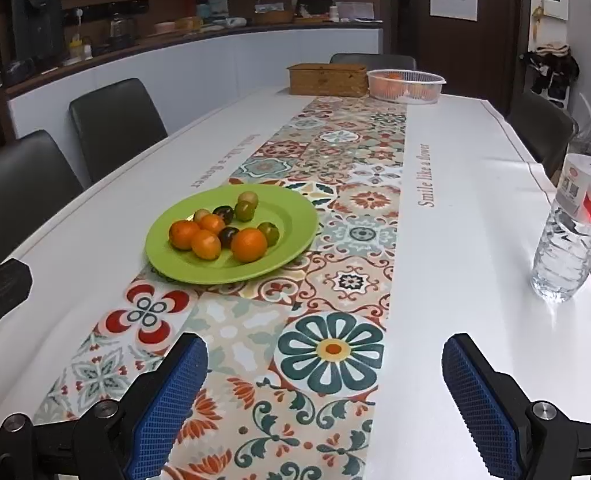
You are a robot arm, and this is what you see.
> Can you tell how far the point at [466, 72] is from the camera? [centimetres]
~206.9 centimetres
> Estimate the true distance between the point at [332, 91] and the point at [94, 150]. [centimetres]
~82.7 centimetres
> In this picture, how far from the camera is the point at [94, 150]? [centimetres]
~104.3 centimetres
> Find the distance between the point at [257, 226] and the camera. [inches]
~18.1 inches
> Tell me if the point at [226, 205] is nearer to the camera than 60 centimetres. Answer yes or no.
yes
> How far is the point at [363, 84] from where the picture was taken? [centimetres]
~108.0 centimetres
